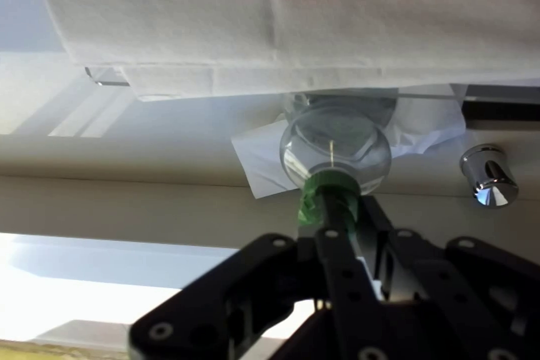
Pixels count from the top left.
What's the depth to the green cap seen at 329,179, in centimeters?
17.7

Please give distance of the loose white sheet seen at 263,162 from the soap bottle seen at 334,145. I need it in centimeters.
21.9

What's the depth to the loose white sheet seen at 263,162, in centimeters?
40.9

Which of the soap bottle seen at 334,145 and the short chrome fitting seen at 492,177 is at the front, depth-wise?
soap bottle

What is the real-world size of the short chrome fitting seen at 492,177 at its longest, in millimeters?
70

